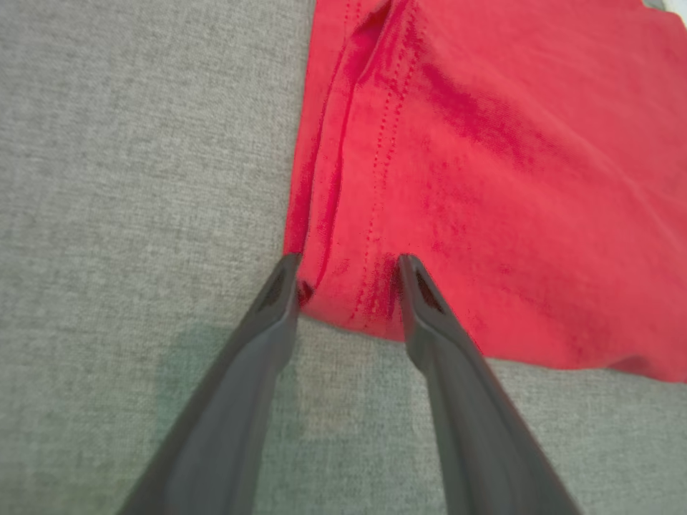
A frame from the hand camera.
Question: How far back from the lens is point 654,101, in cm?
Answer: 18.9

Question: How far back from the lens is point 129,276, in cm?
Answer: 9.1

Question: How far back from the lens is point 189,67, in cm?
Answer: 10.7

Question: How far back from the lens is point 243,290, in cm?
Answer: 9.9

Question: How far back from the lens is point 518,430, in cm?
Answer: 6.1

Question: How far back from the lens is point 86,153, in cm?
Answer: 9.3

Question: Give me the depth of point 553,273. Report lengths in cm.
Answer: 12.2

